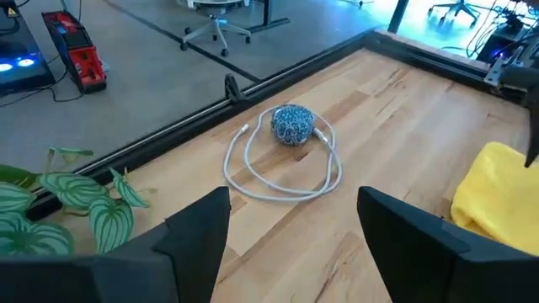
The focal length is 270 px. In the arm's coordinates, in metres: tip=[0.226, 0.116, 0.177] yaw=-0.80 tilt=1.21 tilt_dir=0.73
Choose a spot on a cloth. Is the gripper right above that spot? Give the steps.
Cloth: pixel (494, 207)
Going straight down, the gripper lands: below the picture
Gap right in the picture ≈ 0.290 m
Gap up in the picture ≈ 0.145 m
Picture right, in the arm's axes = (cos(yaw), sin(yaw)) = (cos(-0.80), sin(-0.80)) = (0.697, -0.717)
Picture up, in the arm's axes = (-sin(yaw), cos(yaw)) = (0.717, 0.697)
Move = gap right * picture right + gap up * picture up = 0.290 * (0.697, -0.717) + 0.145 * (0.717, 0.697) = (0.306, -0.107) m
Goal = tip + move = (0.226, 0.116) + (0.306, -0.107) = (0.532, 0.009) m
Length of the move = sqrt(0.306^2 + (-0.107)^2) = 0.324 m
Lined up (within 0.02 m)? 0.324 >= 0.02, so no
